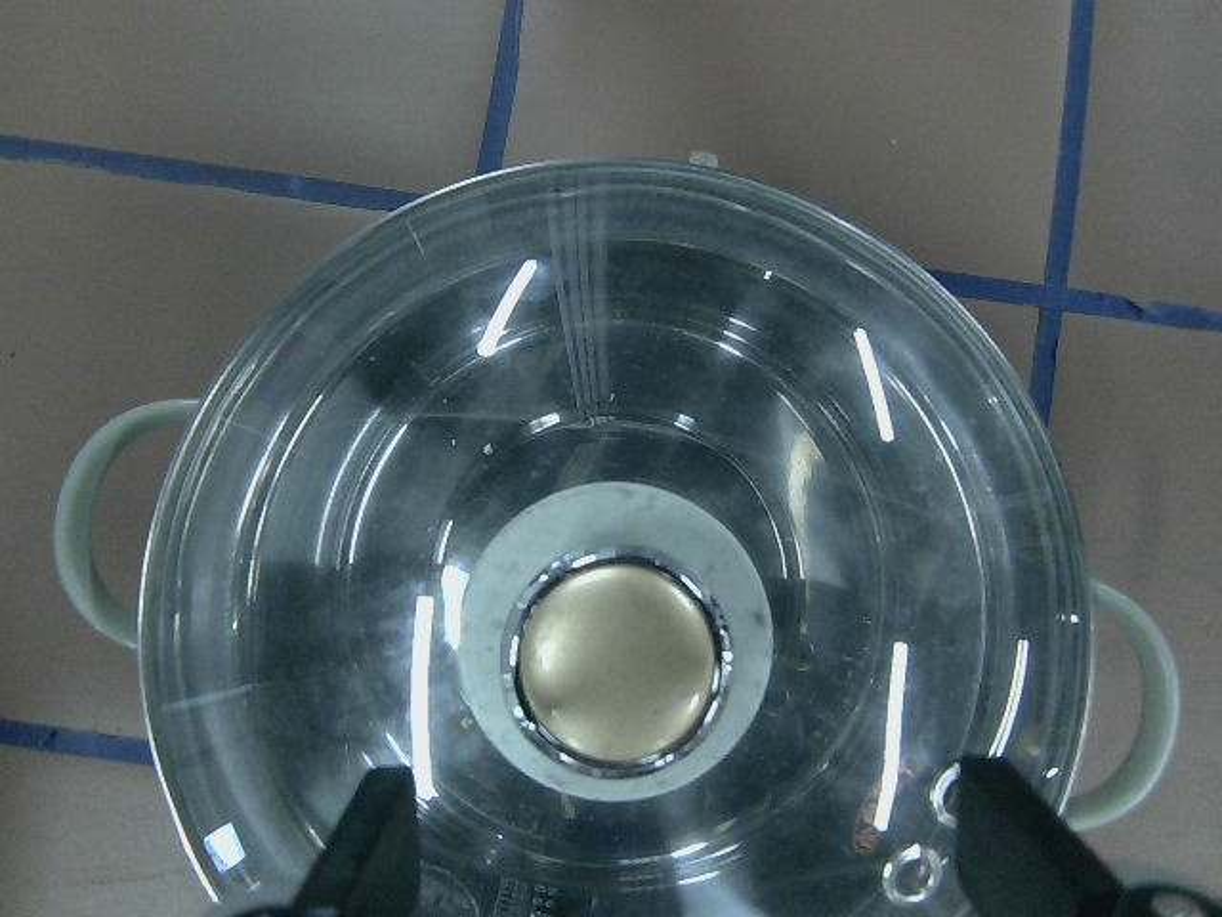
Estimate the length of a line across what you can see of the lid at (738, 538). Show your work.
Physical size ≈ 23.5 cm
Opposite edges: (151, 538), (1077, 538)
Size in the image = 1077 − 151 = 926 px
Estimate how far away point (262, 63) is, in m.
0.369
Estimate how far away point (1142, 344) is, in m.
0.366
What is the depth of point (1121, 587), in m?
0.361
